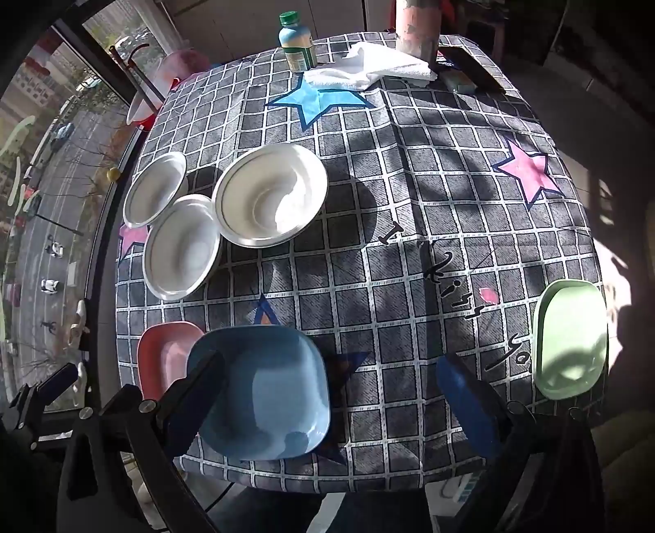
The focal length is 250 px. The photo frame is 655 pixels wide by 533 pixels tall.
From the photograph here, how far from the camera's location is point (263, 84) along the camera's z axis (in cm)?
34.0

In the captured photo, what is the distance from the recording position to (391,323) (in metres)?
0.248

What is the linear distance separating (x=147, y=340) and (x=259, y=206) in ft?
0.782

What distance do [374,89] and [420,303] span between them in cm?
31.8

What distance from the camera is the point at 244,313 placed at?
0.270m

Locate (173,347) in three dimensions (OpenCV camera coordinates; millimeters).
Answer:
(-202, 95, 273)

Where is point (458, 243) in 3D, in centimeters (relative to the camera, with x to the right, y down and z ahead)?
(14.4, -3.4, 25.3)

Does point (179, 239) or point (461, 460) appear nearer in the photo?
point (461, 460)

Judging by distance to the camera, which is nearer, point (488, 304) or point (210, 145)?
point (488, 304)

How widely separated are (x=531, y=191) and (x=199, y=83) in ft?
2.132

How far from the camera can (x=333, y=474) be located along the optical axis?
0.223 m

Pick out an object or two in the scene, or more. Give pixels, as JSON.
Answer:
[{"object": "blue plate", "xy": [266, 390]}]

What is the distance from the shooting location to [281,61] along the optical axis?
0.350 m

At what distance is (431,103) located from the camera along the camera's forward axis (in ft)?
0.950

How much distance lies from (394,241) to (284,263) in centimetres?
12.1

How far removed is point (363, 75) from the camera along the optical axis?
0.300 metres

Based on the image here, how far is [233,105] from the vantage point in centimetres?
33.8
